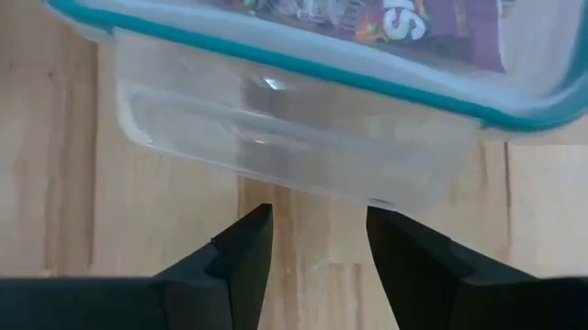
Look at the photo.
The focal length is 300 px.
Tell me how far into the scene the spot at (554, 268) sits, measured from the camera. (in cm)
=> 14.5 centimetres
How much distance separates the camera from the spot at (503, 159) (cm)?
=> 14.7 centimetres
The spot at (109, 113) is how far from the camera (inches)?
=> 5.7 inches
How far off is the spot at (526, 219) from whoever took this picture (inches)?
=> 5.7 inches
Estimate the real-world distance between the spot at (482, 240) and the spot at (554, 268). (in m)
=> 0.038 metres
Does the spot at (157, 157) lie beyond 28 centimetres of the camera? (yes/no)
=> No
